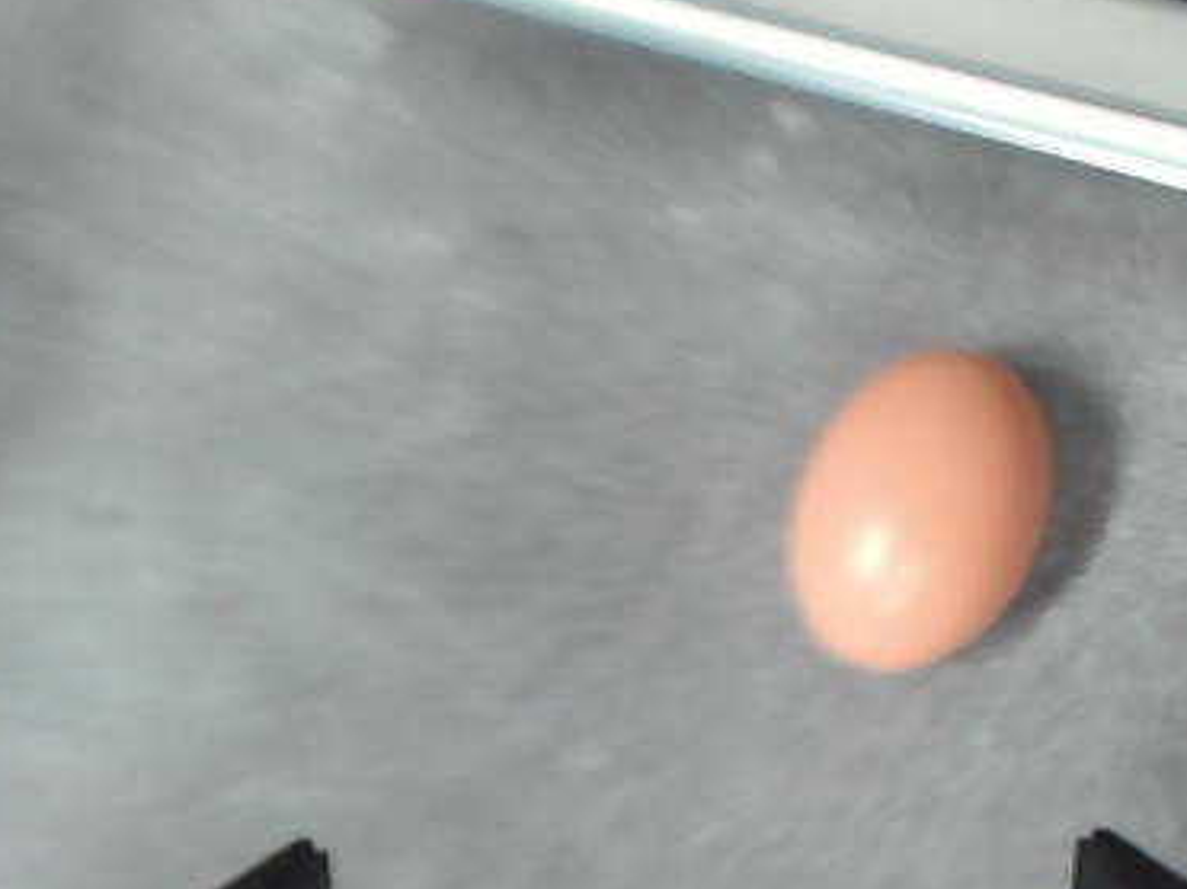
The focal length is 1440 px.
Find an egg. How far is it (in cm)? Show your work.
Position in the image: (919, 510)
Opposite edges: (888, 669), (952, 349)
Span in pixels = √((952 − 888)² + (669 − 349)²) = 326 px
Actual span ≈ 5.8 cm
Distance from the camera = focal length × actual span / span in pixels = 1440 × 5.8 / 326 = 25.6 cm
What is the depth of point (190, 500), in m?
0.347
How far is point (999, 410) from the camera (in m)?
0.248
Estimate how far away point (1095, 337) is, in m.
0.278
